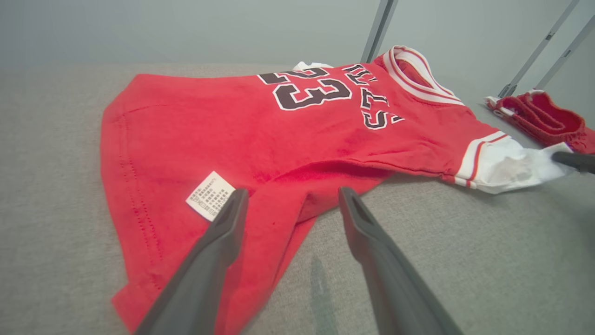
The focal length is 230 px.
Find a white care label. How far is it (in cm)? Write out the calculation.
Position in the image: (207, 199)
Opposite edges: (197, 212), (224, 180)
Apparent span = √((224 - 197)² + (212 - 180)²) = 42 px
Actual span ≈ 2.5 cm
Distance from the camera = focal length · actual span / apparent span = 230 · 2.5 / 42 = 13.7 cm
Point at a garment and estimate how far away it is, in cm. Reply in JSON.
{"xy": [300, 133], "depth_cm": 19.6}
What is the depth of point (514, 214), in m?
0.206
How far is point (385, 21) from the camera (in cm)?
69.2
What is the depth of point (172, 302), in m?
0.055
